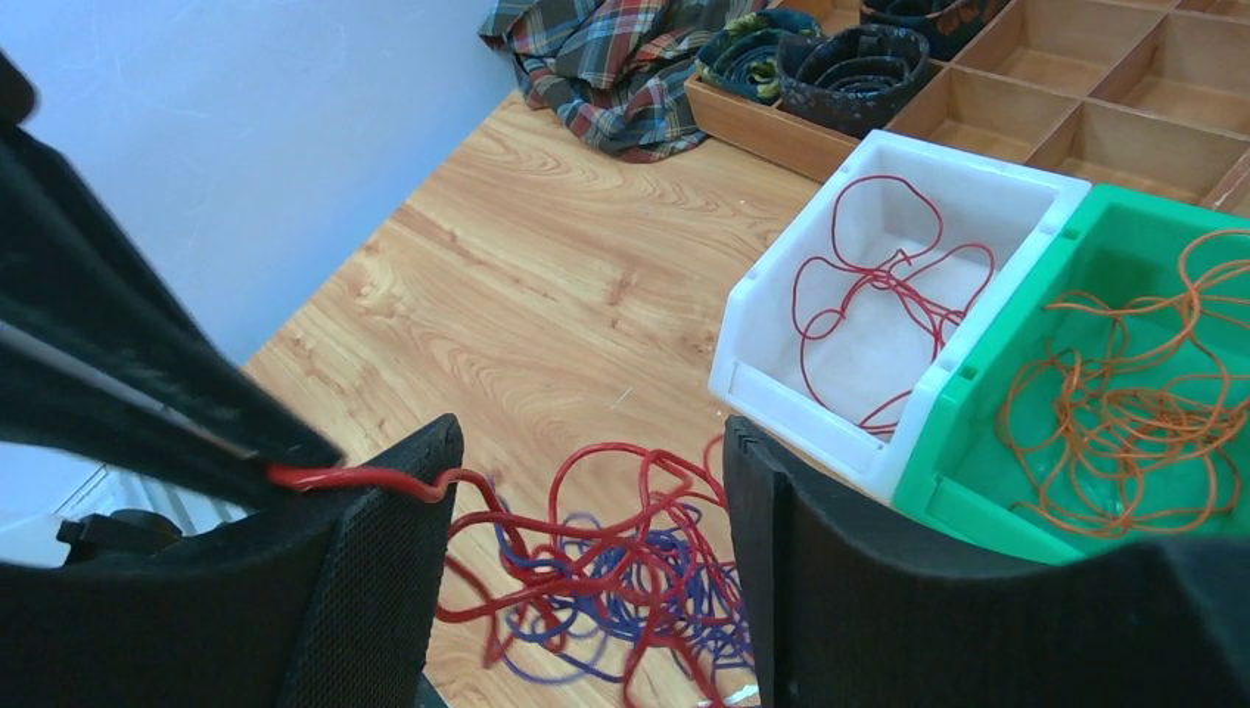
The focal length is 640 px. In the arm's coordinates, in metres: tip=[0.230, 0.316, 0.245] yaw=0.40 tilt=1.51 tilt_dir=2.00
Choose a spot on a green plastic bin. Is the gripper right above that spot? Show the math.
Green plastic bin: pixel (1113, 254)
Where the gripper would land: (769, 643)
Offset right in the picture ≈ 0.202 m
Offset up in the picture ≈ 0.154 m
Picture right, in the arm's axes = (cos(yaw), sin(yaw)) = (cos(0.40), sin(0.40)) = (0.921, 0.389)
Picture up, in the arm's axes = (-sin(yaw), cos(yaw)) = (-0.389, 0.921)
Move = offset right * picture right + offset up * picture up = 0.202 * (0.921, 0.389) + 0.154 * (-0.389, 0.921) = (0.126, 0.220) m
New position = tip + move = (0.230, 0.316) + (0.126, 0.220) = (0.356, 0.536) m
Length of the move = sqrt(0.126^2 + 0.220^2) = 0.254 m
Lined up (within 0.02 m)? 0.254 >= 0.02, so no
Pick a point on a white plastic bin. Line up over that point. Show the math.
White plastic bin: pixel (1004, 202)
Where the gripper would land: (769, 643)
Offset right in the picture ≈ 0.165 m
Offset up in the picture ≈ 0.195 m
Picture right, in the arm's axes = (cos(yaw), sin(yaw)) = (cos(0.40), sin(0.40)) = (0.921, 0.389)
Picture up, in the arm's axes = (-sin(yaw), cos(yaw)) = (-0.389, 0.921)
Move = offset right * picture right + offset up * picture up = 0.165 * (0.921, 0.389) + 0.195 * (-0.389, 0.921) = (0.076, 0.244) m
New position = tip + move = (0.230, 0.316) + (0.076, 0.244) = (0.306, 0.560) m
Length of the move = sqrt(0.076^2 + 0.244^2) = 0.256 m
Lined up already (within 0.02 m)? 0.256 >= 0.02, so no
